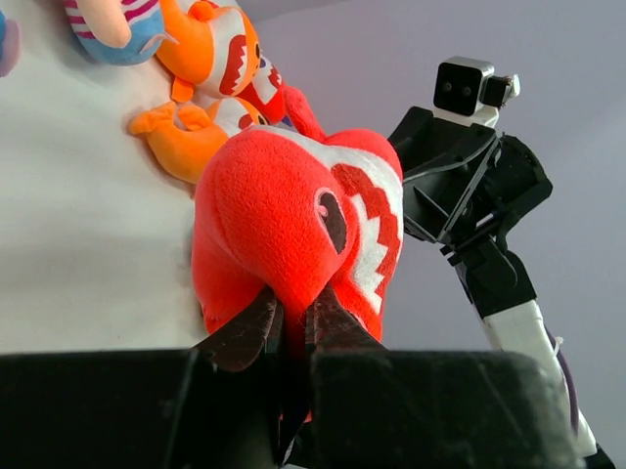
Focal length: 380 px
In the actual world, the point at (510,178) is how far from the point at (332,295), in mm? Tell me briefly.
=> The point at (510,178) and the point at (332,295) sit about 310 mm from each other.
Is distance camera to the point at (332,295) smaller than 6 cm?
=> No
